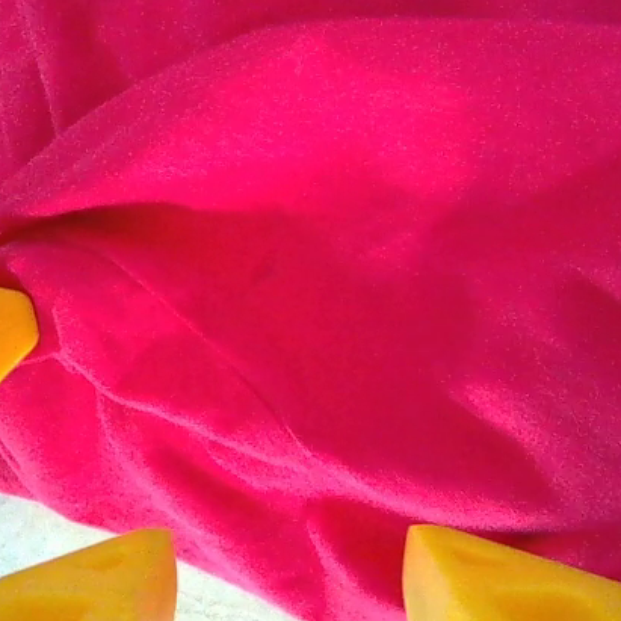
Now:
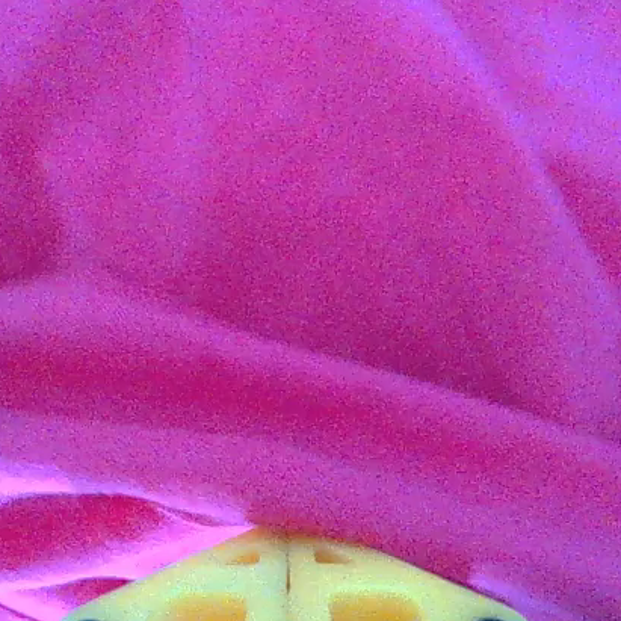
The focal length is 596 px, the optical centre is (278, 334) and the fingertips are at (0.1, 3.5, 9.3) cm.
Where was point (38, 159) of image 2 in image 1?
[96, 31]
